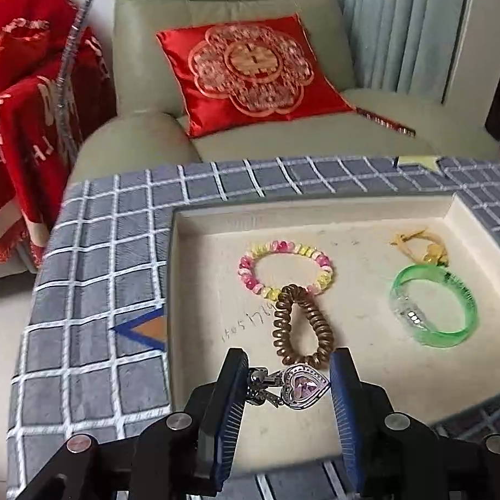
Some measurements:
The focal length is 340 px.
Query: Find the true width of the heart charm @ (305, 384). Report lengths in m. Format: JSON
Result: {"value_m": 0.018}
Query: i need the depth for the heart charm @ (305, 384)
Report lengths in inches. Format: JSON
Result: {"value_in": 4.9}
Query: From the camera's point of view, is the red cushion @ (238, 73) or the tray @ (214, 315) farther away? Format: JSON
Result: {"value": "red cushion"}
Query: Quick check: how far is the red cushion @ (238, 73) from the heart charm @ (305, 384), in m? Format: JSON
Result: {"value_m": 0.766}
